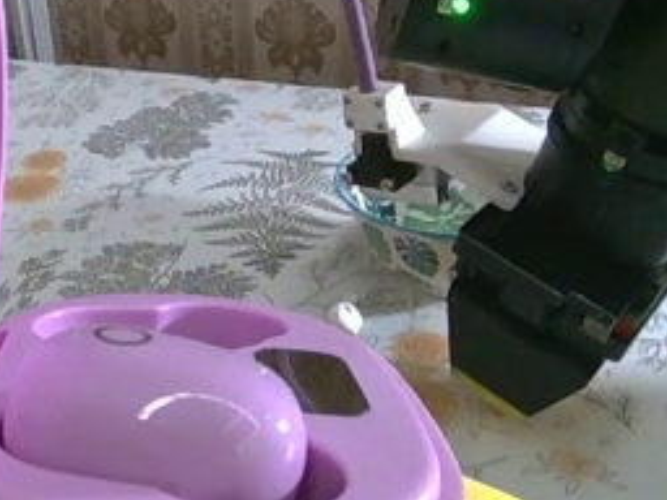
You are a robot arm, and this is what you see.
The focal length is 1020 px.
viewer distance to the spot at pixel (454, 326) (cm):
40.4
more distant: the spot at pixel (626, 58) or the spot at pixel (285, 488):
spot at pixel (626, 58)
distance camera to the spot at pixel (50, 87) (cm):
78.1
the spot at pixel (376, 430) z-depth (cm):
8.7
